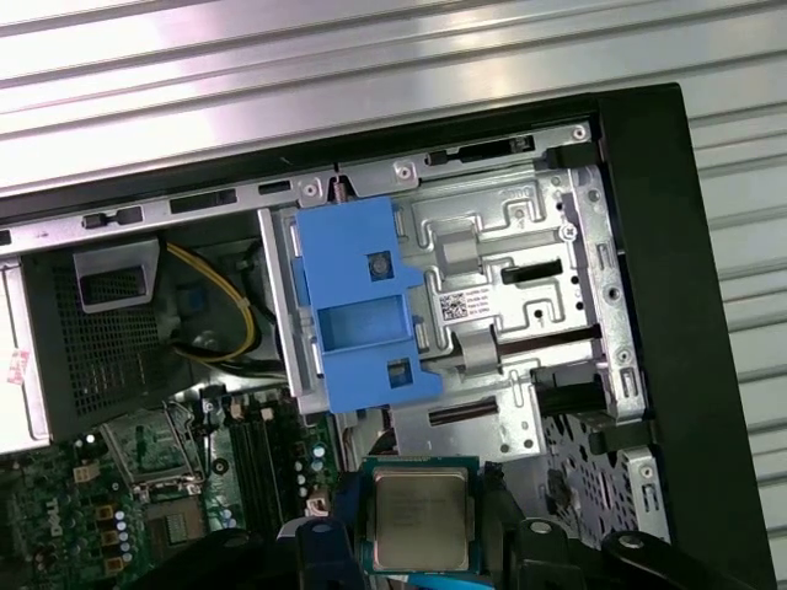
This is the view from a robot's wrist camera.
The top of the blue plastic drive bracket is seventeen centimetres above the table.
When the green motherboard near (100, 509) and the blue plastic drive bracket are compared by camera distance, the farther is the green motherboard.
